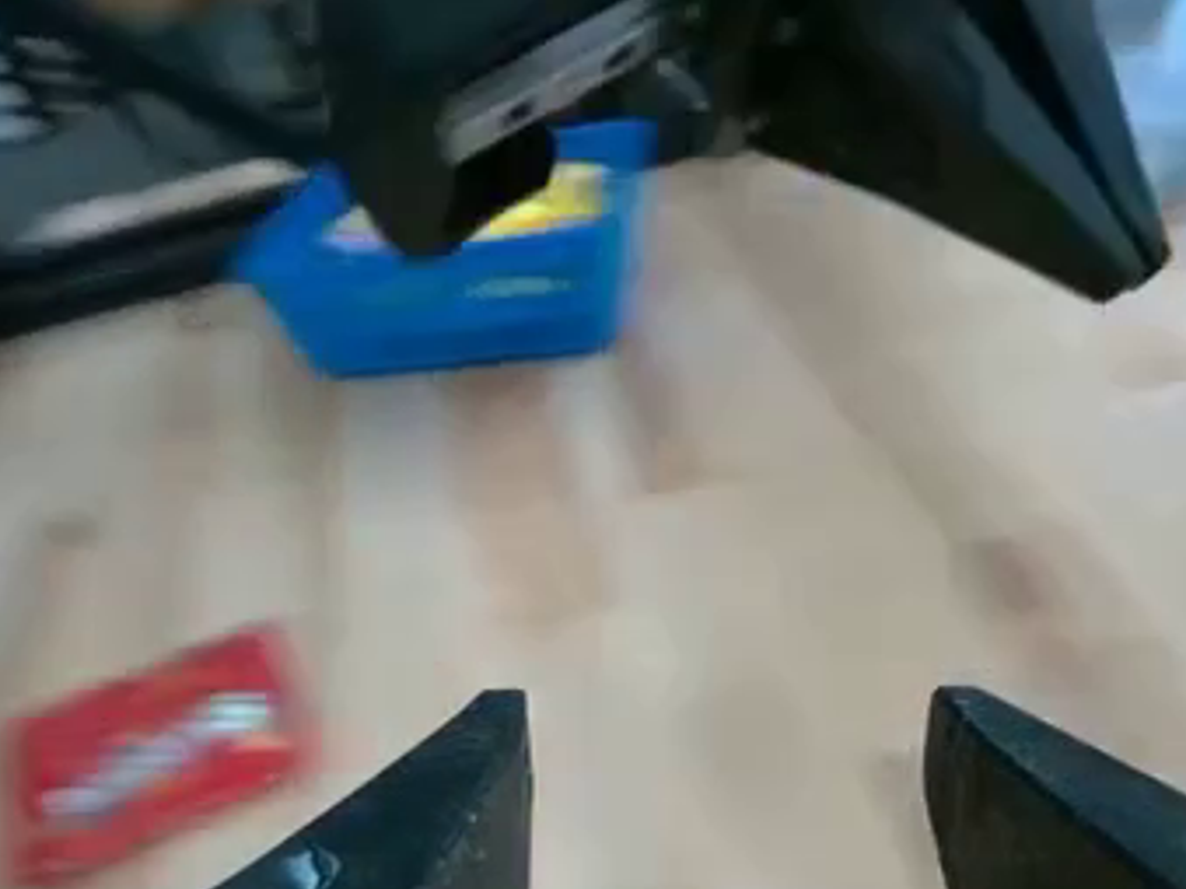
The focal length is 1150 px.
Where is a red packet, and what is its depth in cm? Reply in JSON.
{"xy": [187, 736], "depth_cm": 31.9}
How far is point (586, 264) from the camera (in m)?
0.429
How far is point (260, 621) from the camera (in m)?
0.366
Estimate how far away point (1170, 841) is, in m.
0.076
